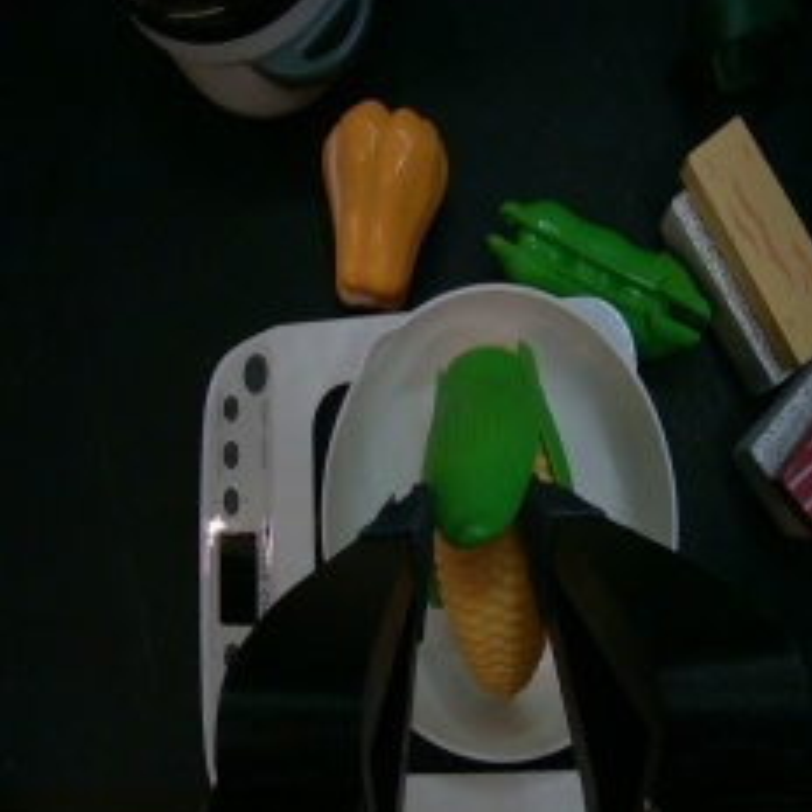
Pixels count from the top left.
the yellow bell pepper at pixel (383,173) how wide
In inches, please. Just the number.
1.8

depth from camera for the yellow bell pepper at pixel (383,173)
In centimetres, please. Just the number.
22.7

